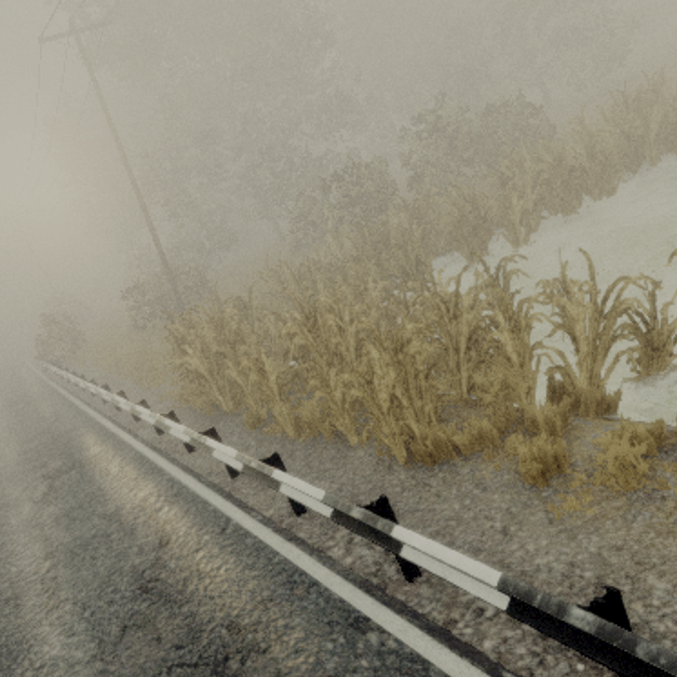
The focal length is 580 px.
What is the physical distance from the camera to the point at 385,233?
1704 cm

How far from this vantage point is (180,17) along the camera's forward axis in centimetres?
3007

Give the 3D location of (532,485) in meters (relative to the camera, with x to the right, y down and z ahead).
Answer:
(1.84, 1.46, 5.83)

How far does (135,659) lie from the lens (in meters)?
4.98

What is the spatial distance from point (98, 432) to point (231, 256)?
30.6 metres

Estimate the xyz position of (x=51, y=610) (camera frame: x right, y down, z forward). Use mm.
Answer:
(-3484, 3313, 6312)

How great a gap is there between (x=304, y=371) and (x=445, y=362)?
103 inches

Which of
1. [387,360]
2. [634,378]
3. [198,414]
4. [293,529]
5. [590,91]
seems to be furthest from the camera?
[590,91]

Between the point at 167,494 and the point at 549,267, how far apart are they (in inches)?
383

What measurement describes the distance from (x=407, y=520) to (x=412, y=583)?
0.99 metres

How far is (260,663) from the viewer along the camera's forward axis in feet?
14.7

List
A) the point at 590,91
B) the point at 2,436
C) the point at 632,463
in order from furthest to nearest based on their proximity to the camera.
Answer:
the point at 590,91 > the point at 2,436 > the point at 632,463

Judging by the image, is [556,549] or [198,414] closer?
[556,549]

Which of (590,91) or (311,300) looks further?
(590,91)

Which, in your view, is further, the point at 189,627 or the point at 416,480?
the point at 416,480

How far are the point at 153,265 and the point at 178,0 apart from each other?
14.1 m

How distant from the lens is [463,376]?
326 inches

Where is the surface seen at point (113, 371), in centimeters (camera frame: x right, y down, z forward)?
(-884, 130, 2170)

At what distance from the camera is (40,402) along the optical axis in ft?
68.8

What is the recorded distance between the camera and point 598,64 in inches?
1267

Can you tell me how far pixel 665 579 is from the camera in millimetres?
4306

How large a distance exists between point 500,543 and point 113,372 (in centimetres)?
1903

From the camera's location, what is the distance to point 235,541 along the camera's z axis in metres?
6.47
